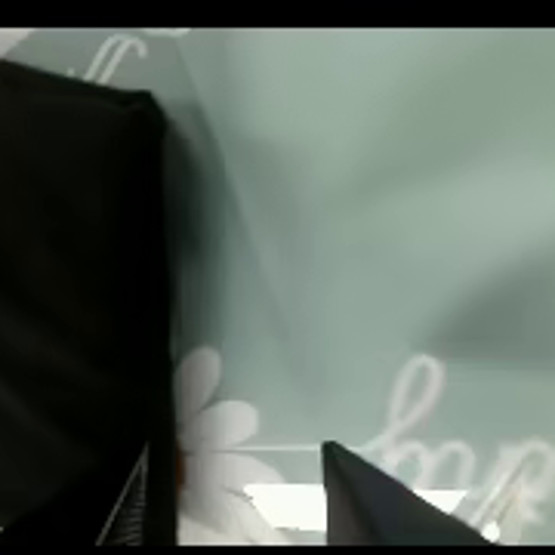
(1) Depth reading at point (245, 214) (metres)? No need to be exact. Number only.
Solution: 0.19
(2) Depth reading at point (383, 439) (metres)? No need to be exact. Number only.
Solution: 0.19
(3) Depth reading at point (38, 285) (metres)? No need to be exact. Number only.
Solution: 0.22
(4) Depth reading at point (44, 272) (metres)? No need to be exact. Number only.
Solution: 0.22
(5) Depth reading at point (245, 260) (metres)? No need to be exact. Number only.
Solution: 0.20
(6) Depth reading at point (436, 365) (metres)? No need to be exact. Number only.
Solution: 0.17
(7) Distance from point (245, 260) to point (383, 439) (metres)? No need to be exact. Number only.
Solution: 0.06
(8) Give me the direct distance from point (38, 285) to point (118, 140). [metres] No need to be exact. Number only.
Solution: 0.06
